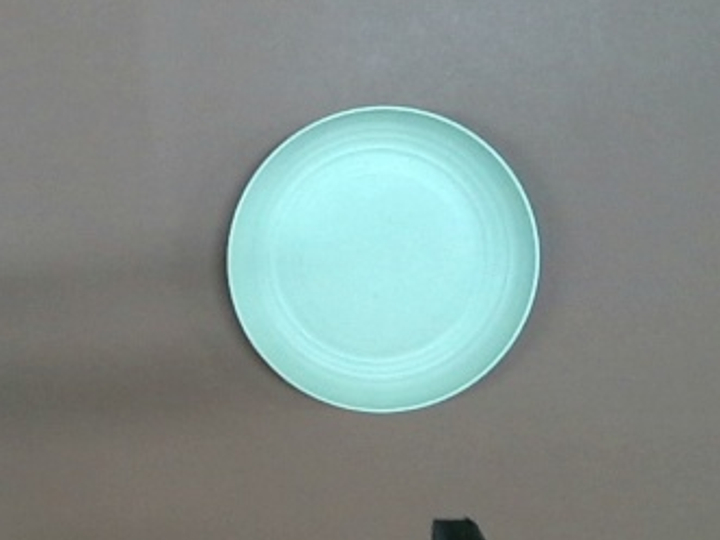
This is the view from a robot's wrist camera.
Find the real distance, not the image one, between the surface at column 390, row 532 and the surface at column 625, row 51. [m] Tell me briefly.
About 0.406m, straight-line.

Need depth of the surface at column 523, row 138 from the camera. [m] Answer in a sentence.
The camera is 0.639m from the surface at column 523, row 138.

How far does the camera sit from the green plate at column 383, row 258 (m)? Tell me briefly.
Approximately 0.641m.

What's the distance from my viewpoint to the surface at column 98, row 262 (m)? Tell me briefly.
Depth: 0.634m.

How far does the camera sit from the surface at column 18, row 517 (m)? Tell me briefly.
0.665m or so.

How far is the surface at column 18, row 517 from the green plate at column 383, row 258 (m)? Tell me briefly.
Just about 0.364m.

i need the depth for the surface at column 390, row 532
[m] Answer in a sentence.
It's roughly 0.684m from the lens.

